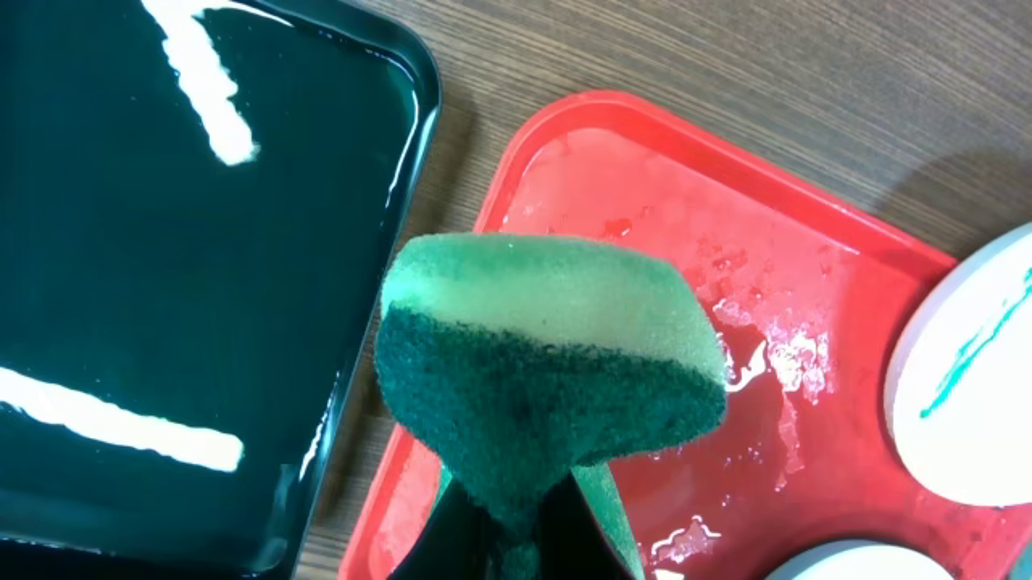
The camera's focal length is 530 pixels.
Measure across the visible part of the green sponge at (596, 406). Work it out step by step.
True span: about 5.0 cm
Endpoints: (387, 406), (724, 406)
Apparent span = 724 - 387 = 337 px
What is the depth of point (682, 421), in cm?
7.6
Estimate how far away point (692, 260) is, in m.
0.262
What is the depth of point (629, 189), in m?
0.248
